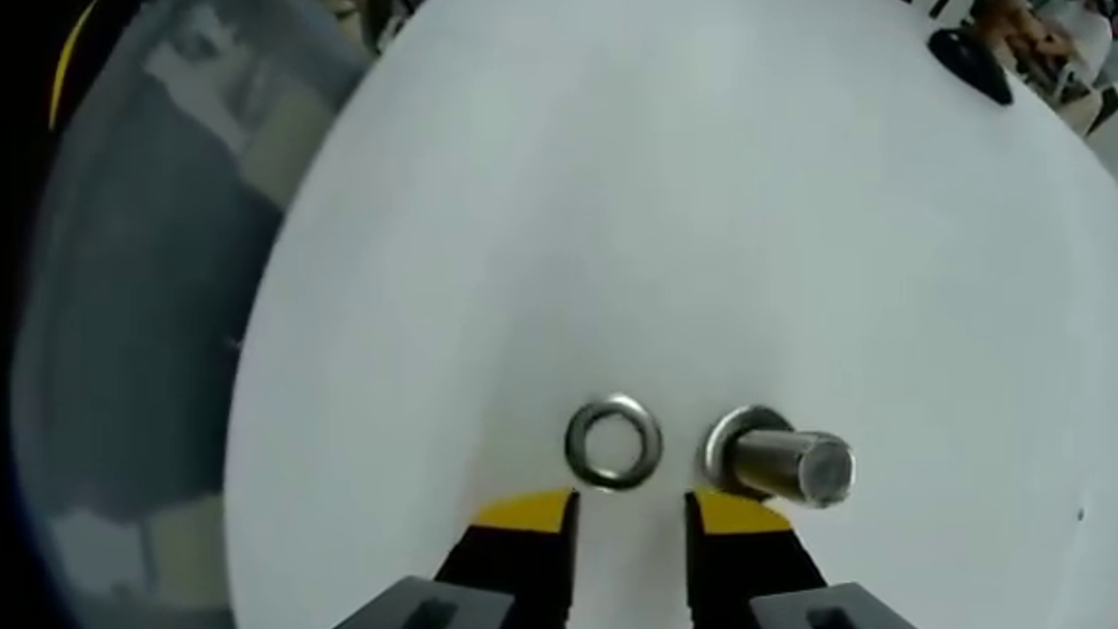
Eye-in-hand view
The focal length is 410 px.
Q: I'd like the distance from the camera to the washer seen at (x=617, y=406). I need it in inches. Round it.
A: Roughly 6 inches.
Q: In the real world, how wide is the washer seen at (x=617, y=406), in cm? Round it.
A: I'd say 4 centimetres.
